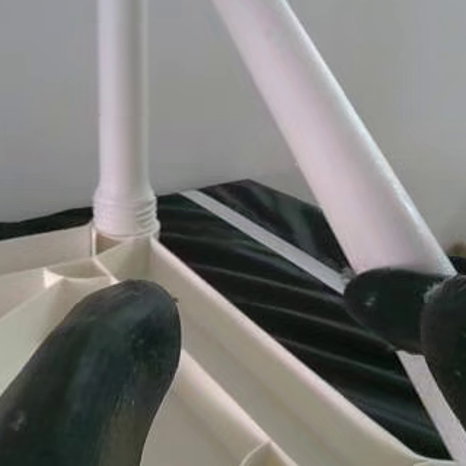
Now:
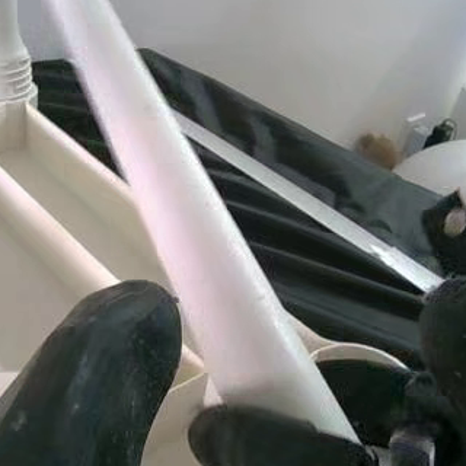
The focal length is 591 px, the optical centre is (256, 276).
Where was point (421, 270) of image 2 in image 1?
out of view
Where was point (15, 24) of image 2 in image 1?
[145, 173]
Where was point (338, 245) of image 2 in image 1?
hidden
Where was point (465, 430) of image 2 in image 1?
on the gripper
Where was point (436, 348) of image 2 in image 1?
on the gripper
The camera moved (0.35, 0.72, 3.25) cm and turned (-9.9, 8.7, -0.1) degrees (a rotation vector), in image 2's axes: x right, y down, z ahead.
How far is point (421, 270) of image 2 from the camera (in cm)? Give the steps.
Same point in image 1: out of view, so can't triangulate
Depth ≈ 36.3 cm
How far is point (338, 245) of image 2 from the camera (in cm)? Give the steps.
Same point in image 1: hidden, so can't triangulate
Depth ≈ 35.8 cm
